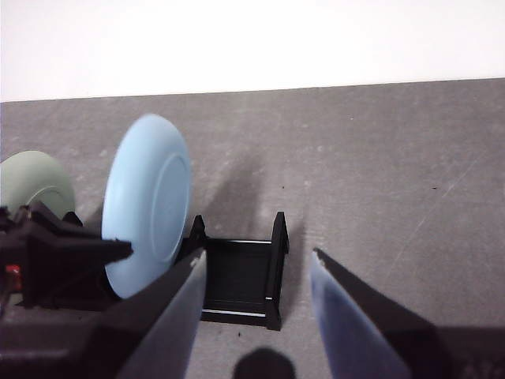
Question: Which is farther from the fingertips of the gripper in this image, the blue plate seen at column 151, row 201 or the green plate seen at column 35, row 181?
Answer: the green plate

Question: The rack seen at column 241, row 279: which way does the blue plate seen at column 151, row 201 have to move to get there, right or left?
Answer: right

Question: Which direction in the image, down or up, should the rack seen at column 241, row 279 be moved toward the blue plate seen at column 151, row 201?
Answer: up

